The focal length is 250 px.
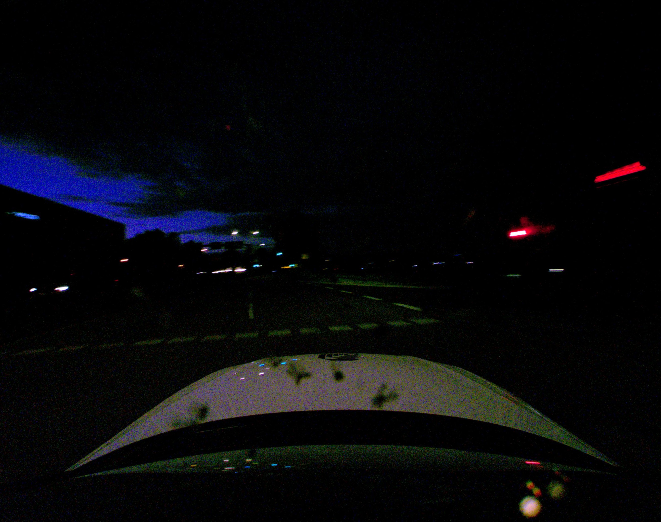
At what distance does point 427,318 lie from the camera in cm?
638

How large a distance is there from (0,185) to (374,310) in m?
61.4

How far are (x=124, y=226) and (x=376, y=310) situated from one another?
87739mm

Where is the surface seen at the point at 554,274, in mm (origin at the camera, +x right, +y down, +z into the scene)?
(12583, 819, 14180)

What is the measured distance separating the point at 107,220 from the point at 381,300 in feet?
264

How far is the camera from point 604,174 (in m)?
4.18

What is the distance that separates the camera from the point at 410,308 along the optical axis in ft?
25.1

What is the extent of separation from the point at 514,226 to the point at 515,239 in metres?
0.69

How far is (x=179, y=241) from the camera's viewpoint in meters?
68.0

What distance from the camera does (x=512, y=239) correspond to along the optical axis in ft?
39.8

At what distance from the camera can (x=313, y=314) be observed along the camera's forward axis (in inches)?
298

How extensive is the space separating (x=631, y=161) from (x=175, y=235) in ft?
263

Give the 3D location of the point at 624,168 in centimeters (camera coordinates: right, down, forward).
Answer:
(453, -141, 388)

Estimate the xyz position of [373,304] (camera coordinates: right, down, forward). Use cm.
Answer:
(136, 158, 881)

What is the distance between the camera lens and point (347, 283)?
18381mm

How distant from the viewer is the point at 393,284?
1543 cm

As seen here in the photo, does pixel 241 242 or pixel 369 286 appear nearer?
pixel 369 286

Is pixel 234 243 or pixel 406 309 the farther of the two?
pixel 234 243

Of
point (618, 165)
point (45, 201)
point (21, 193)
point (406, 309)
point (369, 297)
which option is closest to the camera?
point (618, 165)

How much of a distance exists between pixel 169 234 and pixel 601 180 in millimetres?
80514

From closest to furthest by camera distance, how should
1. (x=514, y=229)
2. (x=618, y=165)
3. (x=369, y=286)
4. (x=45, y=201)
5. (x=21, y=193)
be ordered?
1. (x=618, y=165)
2. (x=514, y=229)
3. (x=369, y=286)
4. (x=21, y=193)
5. (x=45, y=201)

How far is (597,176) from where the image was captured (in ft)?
13.4
